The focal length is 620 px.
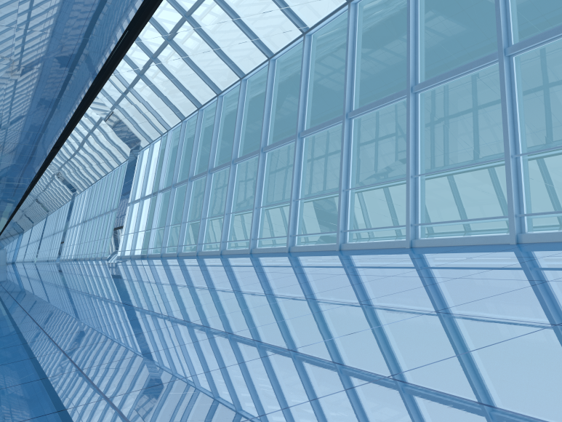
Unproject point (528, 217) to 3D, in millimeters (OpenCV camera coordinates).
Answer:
(18485, 270, 49571)

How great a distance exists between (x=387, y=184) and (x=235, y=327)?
37960 millimetres

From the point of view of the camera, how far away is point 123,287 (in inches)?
424

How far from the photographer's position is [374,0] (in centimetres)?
4658

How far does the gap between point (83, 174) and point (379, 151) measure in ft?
64.6

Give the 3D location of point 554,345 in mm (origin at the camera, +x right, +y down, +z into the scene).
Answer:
(1178, 540, 3057)

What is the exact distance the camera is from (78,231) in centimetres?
4177

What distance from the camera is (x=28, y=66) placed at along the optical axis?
33.9 feet

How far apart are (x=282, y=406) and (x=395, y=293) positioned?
8.67ft

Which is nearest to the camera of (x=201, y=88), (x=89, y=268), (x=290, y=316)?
(x=290, y=316)

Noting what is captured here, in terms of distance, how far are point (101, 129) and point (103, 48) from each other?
28.3 ft

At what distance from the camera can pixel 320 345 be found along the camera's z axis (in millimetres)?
3869

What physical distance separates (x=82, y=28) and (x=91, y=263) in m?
20.4

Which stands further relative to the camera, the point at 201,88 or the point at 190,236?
the point at 190,236

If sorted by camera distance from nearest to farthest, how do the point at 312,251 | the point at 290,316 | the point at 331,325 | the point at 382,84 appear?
the point at 331,325 → the point at 290,316 → the point at 312,251 → the point at 382,84

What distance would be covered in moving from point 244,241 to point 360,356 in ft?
100

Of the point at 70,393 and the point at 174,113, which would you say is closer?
the point at 70,393

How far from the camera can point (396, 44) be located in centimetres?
4622

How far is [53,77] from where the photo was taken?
1098 centimetres

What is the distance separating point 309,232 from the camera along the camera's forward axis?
3636 cm

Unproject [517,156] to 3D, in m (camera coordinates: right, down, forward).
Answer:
(2.79, -0.65, 7.60)

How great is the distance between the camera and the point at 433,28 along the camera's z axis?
4839 cm

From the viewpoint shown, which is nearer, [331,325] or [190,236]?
[331,325]
